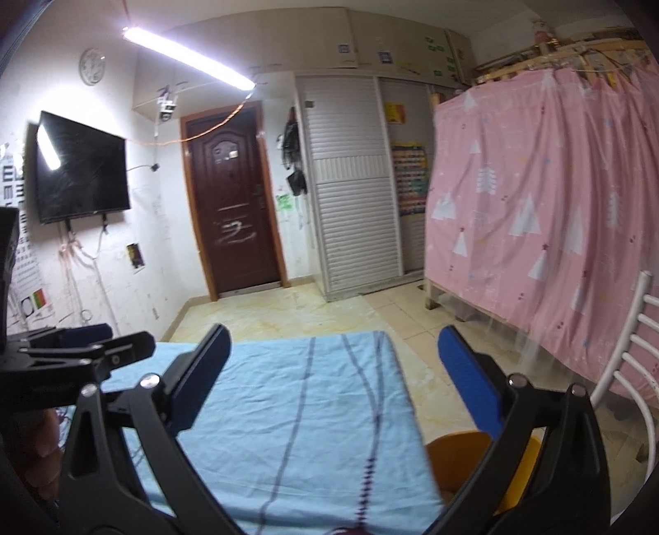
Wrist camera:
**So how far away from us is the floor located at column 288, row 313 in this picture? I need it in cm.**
Maybe 214.1 cm.

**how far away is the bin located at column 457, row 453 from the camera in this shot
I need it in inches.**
About 10.3 in from the camera.

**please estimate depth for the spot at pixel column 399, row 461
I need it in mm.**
The depth is 163 mm.

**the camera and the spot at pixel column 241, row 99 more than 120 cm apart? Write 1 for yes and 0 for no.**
1

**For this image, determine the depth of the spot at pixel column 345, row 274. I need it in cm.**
It's about 224.7 cm away.

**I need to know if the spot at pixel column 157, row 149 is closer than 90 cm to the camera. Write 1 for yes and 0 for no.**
0

